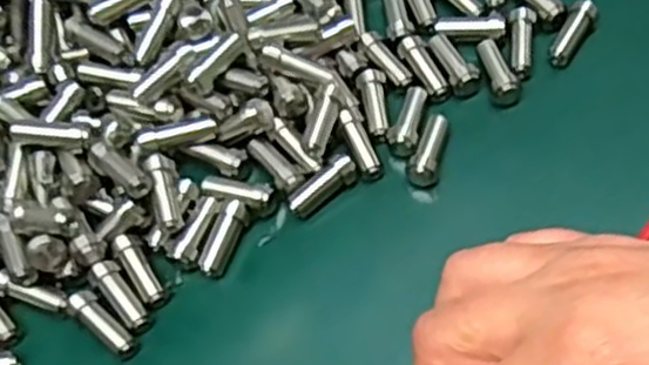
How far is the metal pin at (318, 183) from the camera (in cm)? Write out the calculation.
Edge pixels: (291, 213), (353, 162)
Physical size ≈ 2.8 cm
Size in pixels = √((353 - 291)² + (213 - 162)²) = 80 px
Focal length ≈ 850 px
Depth = focal length · physical size / size in pixels = 850 · 2.8 / 80 = 29.8 cm
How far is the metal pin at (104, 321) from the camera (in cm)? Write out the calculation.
Edge pixels: (70, 293), (132, 355)
Physical size ≈ 2.9 cm
Size in pixels = √((132 - 70)² + (355 - 293)²) = 88 px
Depth = focal length · physical size / size in pixels = 850 · 2.9 / 88 = 28.0 cm
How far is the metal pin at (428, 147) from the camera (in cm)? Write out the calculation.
Edge pixels: (436, 113), (418, 189)
Physical size ≈ 2.8 cm
Size in pixels = √((436 - 418)² + (189 - 113)²) = 78 px
Depth = focal length · physical size / size in pixels = 850 · 2.8 / 78 = 30.5 cm
